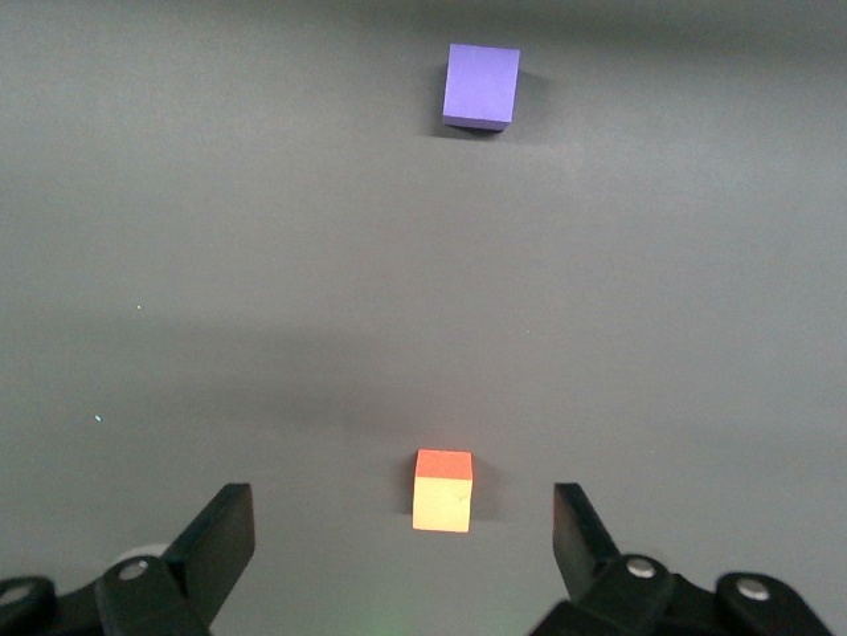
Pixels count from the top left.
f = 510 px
[request] Is the orange block near column 442, row 471 too wide to go between the gripper's fingers at their full opening of 3.6 inches? True or false?
[reply] false
[request] where is the purple block near column 481, row 72 relative to the orange block near column 442, row 471 in camera left/right, up/down, forward/back terms?
[reply] 1.2 inches right, 14.8 inches up, 4.0 inches back
